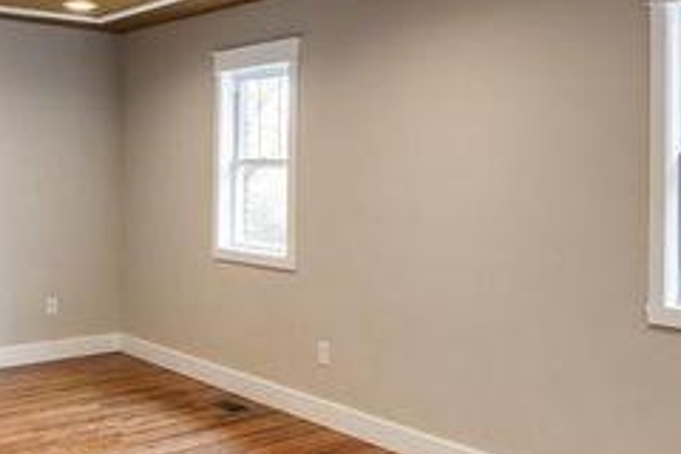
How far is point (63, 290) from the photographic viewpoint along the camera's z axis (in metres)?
5.90

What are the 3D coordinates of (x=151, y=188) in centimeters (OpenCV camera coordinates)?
(-134, -27, 589)

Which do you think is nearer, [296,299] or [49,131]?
[296,299]

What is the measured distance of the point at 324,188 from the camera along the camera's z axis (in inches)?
181

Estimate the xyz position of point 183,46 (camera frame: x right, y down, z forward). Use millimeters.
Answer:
(-1061, -1205, 5536)

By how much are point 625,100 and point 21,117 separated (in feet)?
13.0

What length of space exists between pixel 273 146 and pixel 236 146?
1.15 ft

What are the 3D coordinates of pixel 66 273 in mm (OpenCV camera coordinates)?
(-1957, 330, 5906)

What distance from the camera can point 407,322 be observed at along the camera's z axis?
13.7 ft

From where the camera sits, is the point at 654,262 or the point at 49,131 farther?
the point at 49,131

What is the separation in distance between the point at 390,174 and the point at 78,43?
9.25ft

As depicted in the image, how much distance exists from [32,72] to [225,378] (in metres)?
2.45

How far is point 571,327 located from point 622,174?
2.12ft

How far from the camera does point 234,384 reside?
5.24 meters

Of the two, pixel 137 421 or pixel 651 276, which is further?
pixel 137 421

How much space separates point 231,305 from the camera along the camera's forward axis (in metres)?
5.26

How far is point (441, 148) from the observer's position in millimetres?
3989

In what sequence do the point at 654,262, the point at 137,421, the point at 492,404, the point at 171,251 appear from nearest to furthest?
the point at 654,262 < the point at 492,404 < the point at 137,421 < the point at 171,251

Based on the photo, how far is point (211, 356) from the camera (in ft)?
17.8

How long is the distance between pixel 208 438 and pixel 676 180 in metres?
2.53

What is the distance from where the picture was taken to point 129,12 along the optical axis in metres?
5.22

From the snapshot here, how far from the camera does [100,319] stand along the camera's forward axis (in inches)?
241

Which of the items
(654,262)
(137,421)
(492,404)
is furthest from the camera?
(137,421)
